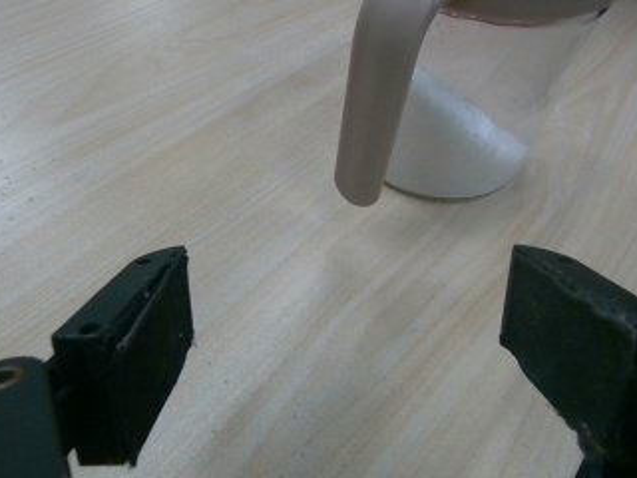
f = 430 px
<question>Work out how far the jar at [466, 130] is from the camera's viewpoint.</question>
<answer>Approx. 6.1 inches.</answer>
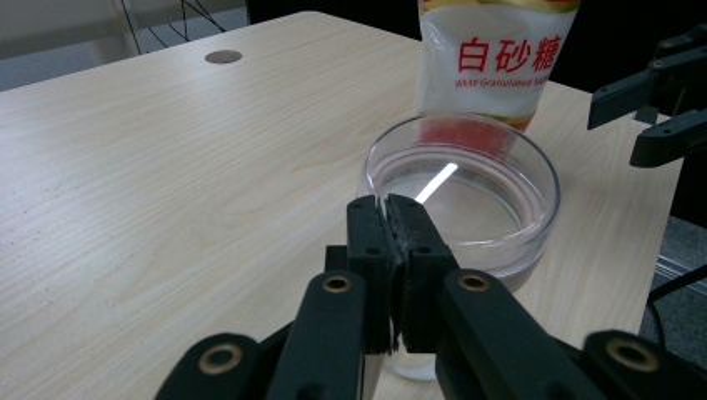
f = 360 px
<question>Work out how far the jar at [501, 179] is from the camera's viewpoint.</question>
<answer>Approx. 6.5 inches.</answer>
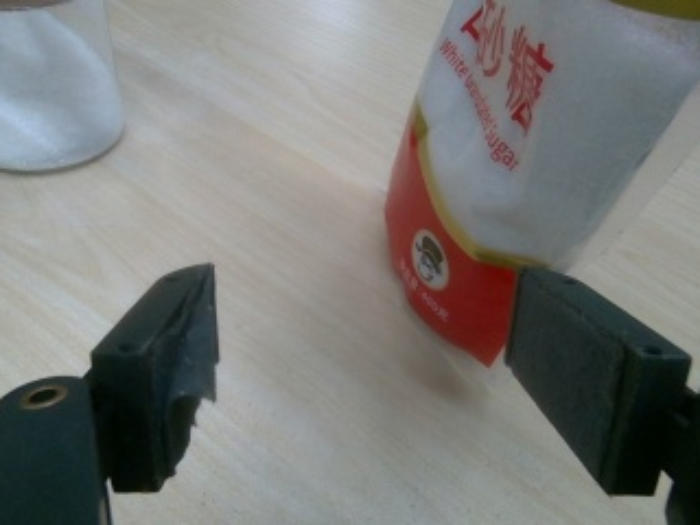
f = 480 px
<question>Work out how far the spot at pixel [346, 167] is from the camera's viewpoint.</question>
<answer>Approx. 10.4 inches.</answer>
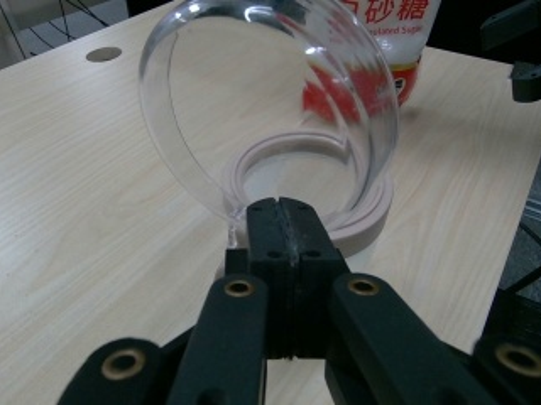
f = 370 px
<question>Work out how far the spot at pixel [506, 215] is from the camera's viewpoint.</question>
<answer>Approx. 11.2 inches.</answer>
